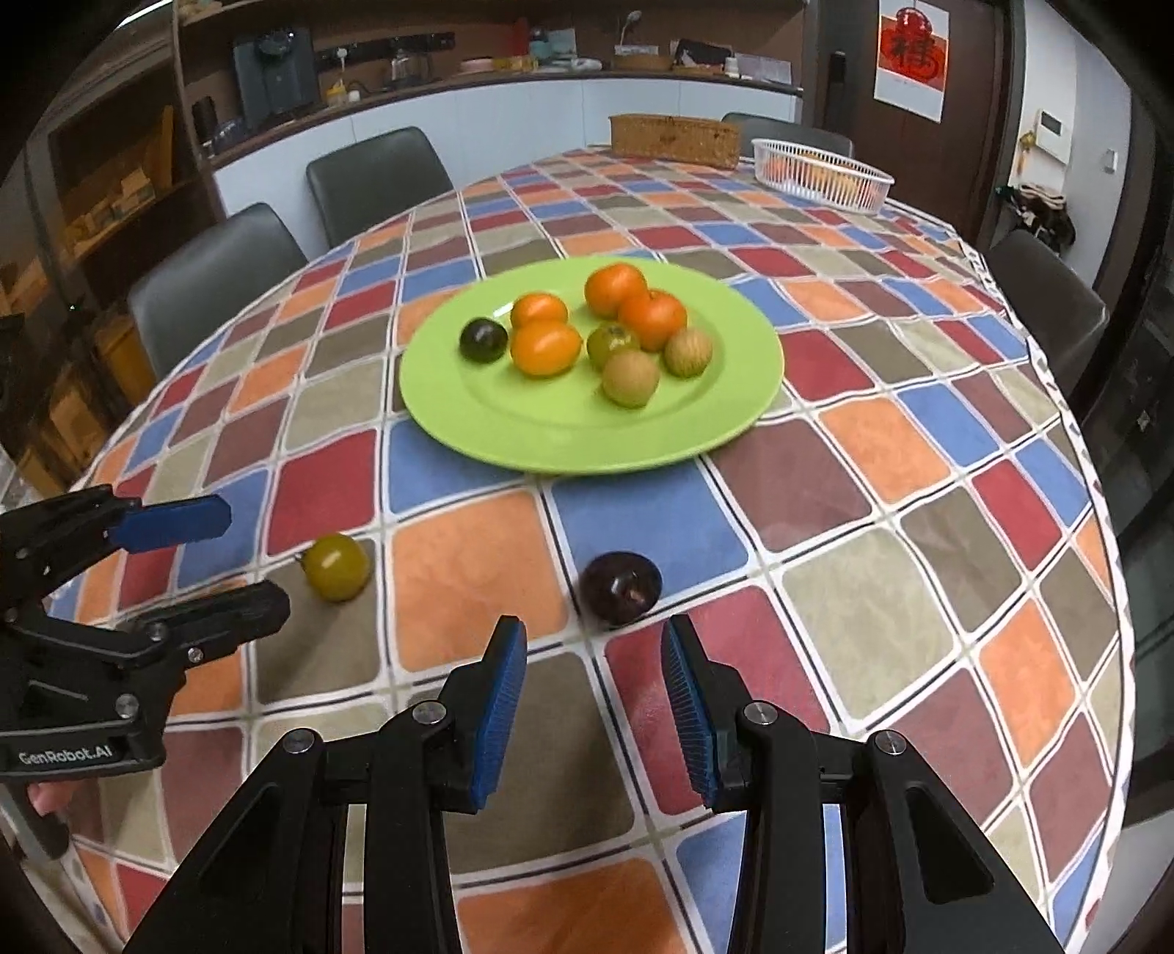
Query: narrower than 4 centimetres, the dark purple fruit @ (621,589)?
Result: yes
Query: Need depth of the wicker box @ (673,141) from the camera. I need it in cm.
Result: About 65.7 centimetres.
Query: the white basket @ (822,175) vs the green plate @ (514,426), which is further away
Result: The white basket, it's more distant.
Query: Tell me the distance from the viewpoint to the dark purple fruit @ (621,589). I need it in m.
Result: Maybe 0.149 metres.
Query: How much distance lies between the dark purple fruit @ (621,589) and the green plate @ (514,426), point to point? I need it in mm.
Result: The distance is about 100 millimetres.
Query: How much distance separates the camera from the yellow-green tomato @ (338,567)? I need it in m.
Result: I'd estimate 0.156 metres.
